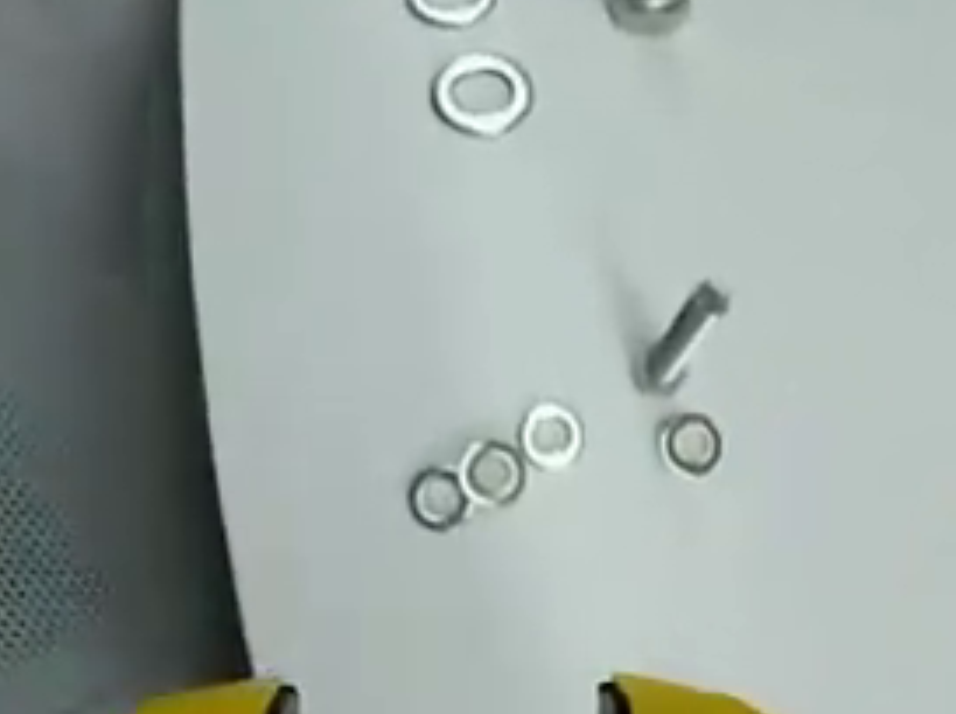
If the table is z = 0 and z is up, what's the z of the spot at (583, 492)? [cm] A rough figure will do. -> 0 cm
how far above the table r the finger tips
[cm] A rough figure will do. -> 8 cm
